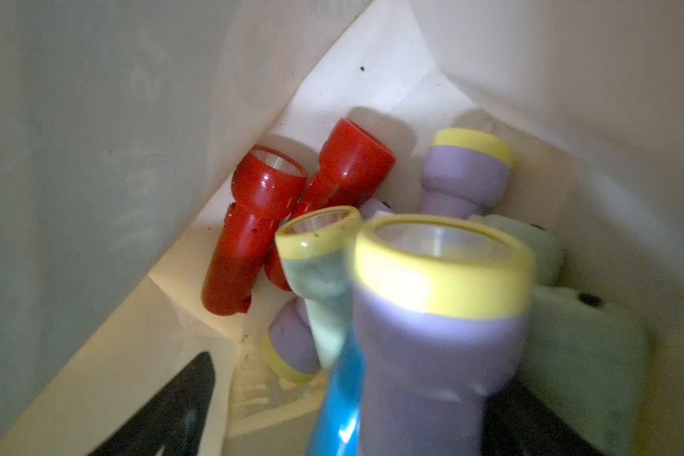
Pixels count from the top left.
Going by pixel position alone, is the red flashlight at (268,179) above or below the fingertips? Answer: Above
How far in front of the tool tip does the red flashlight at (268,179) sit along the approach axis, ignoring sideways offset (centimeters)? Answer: 9.9 cm
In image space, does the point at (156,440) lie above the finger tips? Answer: No
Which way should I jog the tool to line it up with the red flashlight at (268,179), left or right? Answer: Left
